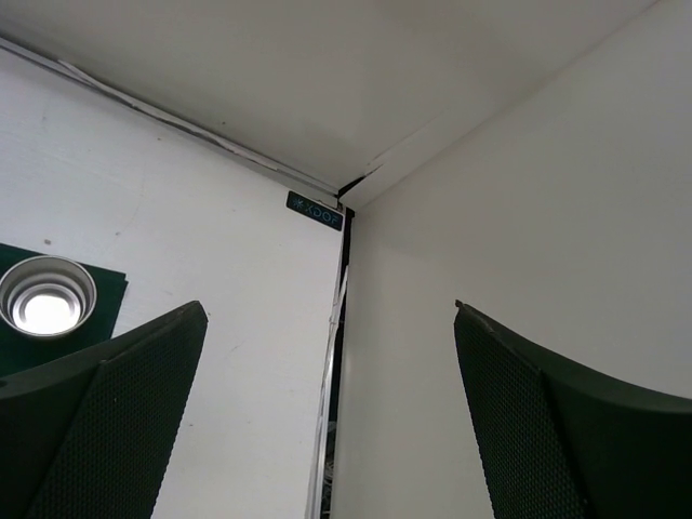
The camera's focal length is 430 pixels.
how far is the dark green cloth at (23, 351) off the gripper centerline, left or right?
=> 13.0 in left
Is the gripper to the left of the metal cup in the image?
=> no
